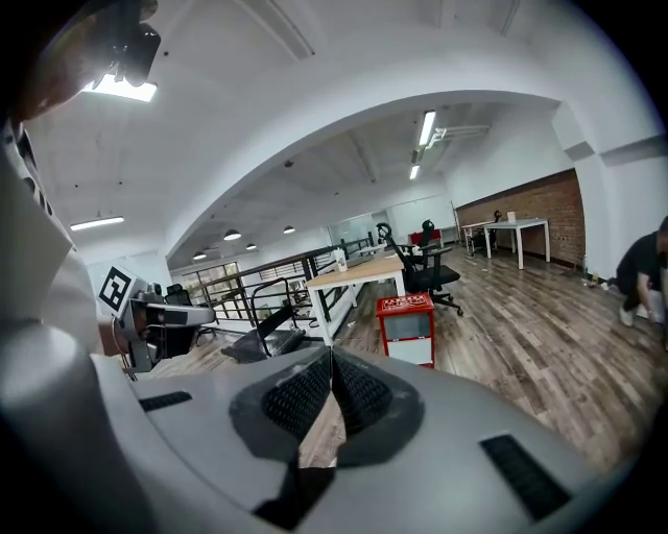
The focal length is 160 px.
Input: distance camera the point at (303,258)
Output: The distance between the lens and the point at (303,258) is 167 cm.
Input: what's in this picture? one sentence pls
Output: A wide-angle view of a bright, open office with wood-look flooring, desks, office chairs, a brick wall and a person bending down at the right edge, with grey robot or gripper parts in the foreground.
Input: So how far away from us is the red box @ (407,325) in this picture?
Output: The camera is separated from the red box @ (407,325) by 105 cm.
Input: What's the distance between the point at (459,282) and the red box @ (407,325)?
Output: The point at (459,282) and the red box @ (407,325) sit about 191 cm from each other.
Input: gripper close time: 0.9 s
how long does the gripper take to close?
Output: The gripper takes 0.9 s to close.
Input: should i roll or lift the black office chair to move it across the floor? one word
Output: Roll
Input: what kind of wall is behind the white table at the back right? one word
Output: Brick
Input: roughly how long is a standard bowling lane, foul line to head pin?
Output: About 18.3 m (60 ft)
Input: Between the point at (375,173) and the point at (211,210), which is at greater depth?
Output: Between the point at (375,173) and the point at (211,210), the one lying at greater depth is the point at (375,173).
